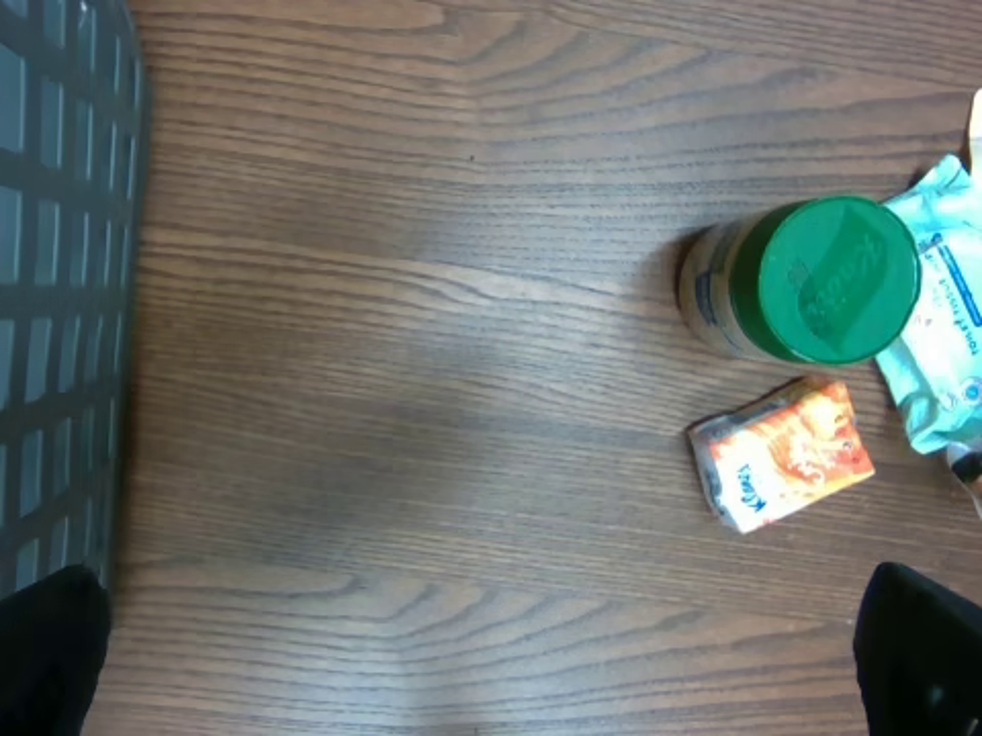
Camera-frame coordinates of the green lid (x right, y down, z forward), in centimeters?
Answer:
(13.1, -3.5, 23.8)
